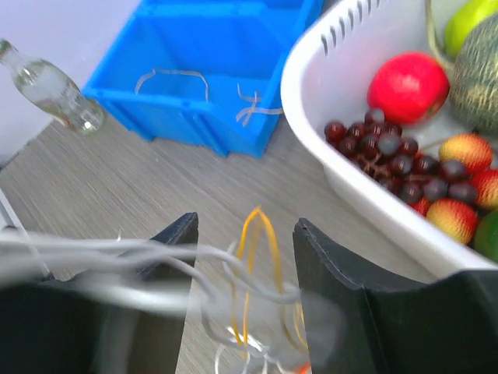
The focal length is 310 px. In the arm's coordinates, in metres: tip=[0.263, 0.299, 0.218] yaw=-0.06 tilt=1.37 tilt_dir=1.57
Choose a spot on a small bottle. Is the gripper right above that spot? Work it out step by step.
Small bottle: pixel (40, 81)
Where the gripper would land: (303, 290)
Error right in the image ≈ -0.328 m
Error up in the image ≈ 0.275 m
Image right, in the arm's axes = (cos(yaw), sin(yaw)) = (cos(-0.06), sin(-0.06)) = (0.998, -0.060)
Image up, in the arm's axes = (-sin(yaw), cos(yaw)) = (0.060, 0.998)
Move = error right × image right + error up × image up = -0.328 × (0.998, -0.060) + 0.275 × (0.060, 0.998) = (-0.311, 0.294) m
New position = tip + move = (0.263, 0.299) + (-0.311, 0.294) = (-0.048, 0.593) m
Length of the move = √((-0.311)² + 0.294²) = 0.428 m
Lined up (within 0.02 m)? 0.428 ≥ 0.02, so no
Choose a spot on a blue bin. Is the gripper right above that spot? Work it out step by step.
Blue bin: pixel (234, 42)
Where the gripper would land: (303, 290)
Error right in the image ≈ -0.056 m
Error up in the image ≈ 0.308 m
Image right, in the arm's axes = (cos(yaw), sin(yaw)) = (cos(-0.06), sin(-0.06)) = (0.998, -0.060)
Image up, in the arm's axes = (-sin(yaw), cos(yaw)) = (0.060, 0.998)
Move = error right × image right + error up × image up = -0.056 × (0.998, -0.060) + 0.308 × (0.060, 0.998) = (-0.037, 0.311) m
New position = tip + move = (0.263, 0.299) + (-0.037, 0.311) = (0.226, 0.610) m
Length of the move = √((-0.037)² + 0.311²) = 0.313 m
Lined up (within 0.02 m)? 0.313 ≥ 0.02, so no
